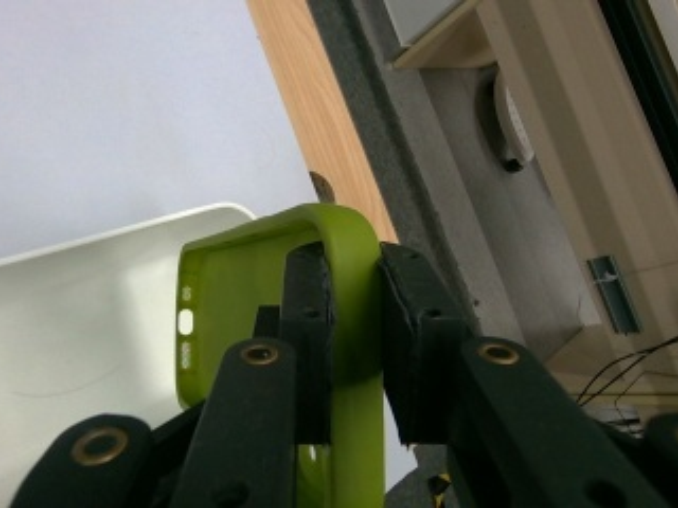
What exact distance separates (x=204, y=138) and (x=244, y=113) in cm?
4.7

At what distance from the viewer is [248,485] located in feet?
0.154

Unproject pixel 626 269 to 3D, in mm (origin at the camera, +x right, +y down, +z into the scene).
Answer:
(729, 40, 1210)

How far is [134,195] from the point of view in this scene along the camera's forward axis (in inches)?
11.90

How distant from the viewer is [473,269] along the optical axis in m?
1.545

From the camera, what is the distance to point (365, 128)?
55.87 inches

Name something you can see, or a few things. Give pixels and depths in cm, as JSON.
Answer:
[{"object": "white tray", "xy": [24, 339], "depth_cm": 24.3}, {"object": "green phone case", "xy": [352, 278], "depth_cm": 9.5}]

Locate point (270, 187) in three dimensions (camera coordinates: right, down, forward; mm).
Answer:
(-56, -54, 371)

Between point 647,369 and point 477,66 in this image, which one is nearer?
point 647,369

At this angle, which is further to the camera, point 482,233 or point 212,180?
point 482,233

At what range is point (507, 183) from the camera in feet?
5.916

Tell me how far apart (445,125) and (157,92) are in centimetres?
146.4

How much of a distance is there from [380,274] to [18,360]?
9.35 inches

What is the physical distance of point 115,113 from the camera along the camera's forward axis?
309mm

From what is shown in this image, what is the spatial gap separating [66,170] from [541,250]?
181.1cm

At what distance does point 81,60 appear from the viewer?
0.303 m

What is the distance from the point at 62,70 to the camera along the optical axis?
0.963 feet

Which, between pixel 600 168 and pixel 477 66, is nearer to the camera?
pixel 600 168
